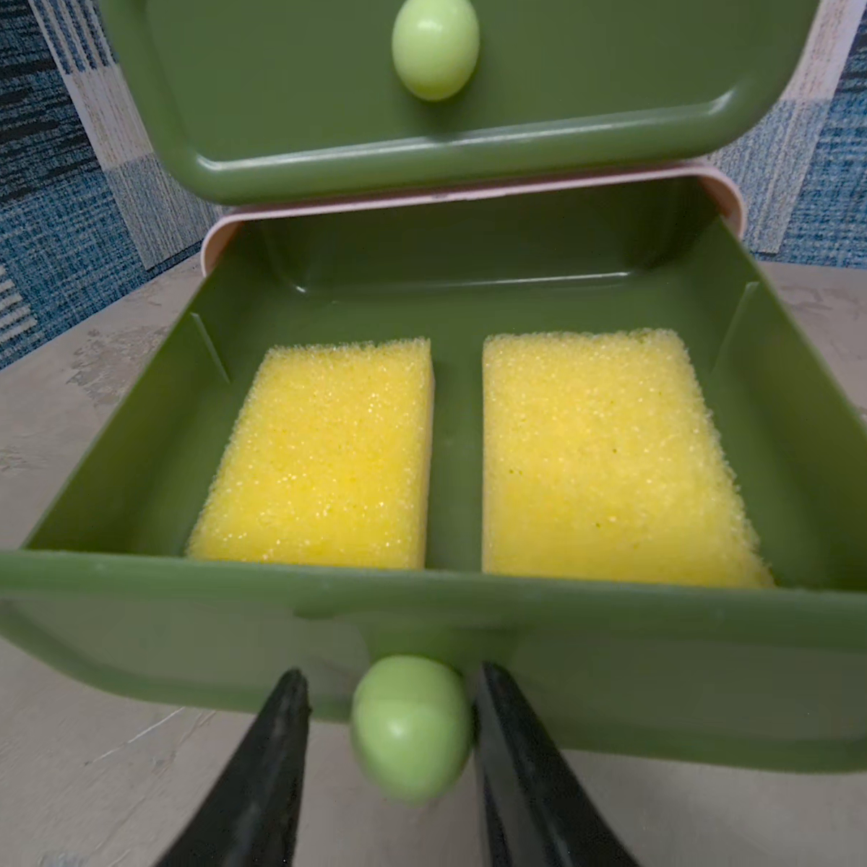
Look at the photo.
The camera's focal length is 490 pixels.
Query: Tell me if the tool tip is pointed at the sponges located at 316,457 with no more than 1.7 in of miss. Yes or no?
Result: Yes.
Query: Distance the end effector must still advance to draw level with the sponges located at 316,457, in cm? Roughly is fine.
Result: Approx. 8 cm.
